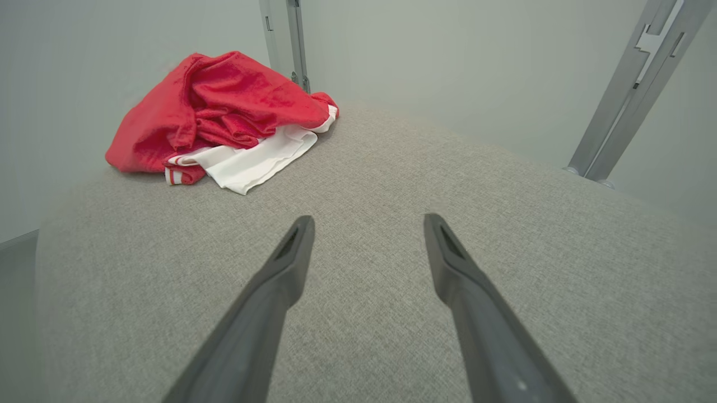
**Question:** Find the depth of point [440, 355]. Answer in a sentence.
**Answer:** Point [440, 355] lies at roughly 0.149 m from the camera.

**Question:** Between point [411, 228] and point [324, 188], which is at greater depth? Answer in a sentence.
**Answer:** Ranking point [411, 228] and point [324, 188] by depth, the farther comes out as point [324, 188].

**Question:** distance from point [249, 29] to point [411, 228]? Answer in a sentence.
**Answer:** The vector from point [249, 29] to point [411, 228] has a length of 0.789 m.

